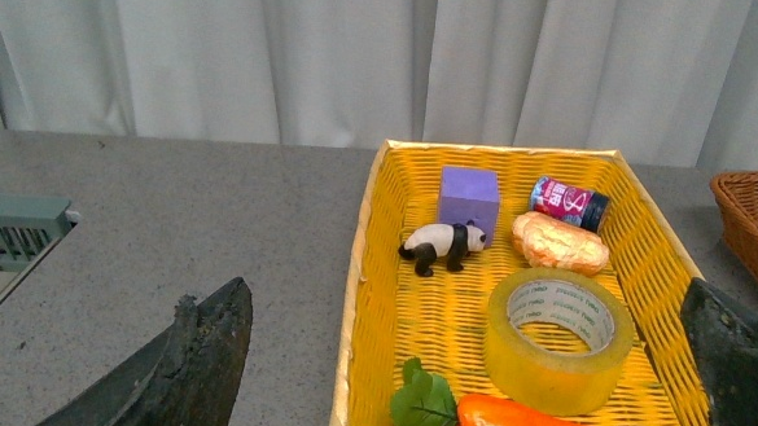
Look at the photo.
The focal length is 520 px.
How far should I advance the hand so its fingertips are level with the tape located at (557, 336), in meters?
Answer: 0.257 m from the fingertips.
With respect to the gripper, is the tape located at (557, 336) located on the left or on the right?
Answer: Right for the tape located at (557, 336).
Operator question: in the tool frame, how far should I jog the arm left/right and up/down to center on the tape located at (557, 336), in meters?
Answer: Move the gripper 0.118 m to the right and 0.266 m down.
